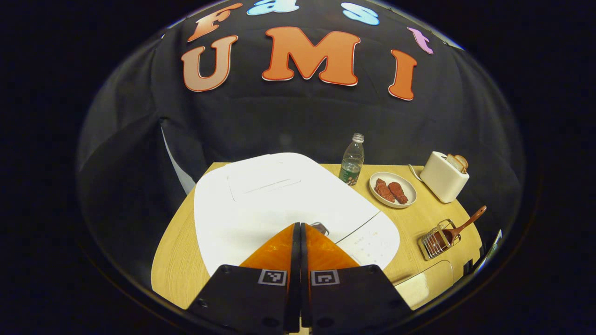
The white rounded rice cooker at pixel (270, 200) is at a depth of 20.8 centimeters.
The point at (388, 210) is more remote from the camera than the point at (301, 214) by 19.1 centimeters.
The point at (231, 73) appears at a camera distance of 40.4 centimeters.
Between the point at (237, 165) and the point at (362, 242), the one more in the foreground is the point at (362, 242).
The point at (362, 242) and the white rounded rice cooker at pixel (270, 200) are 13.9 centimeters apart.
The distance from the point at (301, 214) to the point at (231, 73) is 57.7 centimeters.
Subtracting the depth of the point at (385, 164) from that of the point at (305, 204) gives -43.7 centimeters.
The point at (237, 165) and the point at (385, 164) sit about 66.1 centimeters from each other.
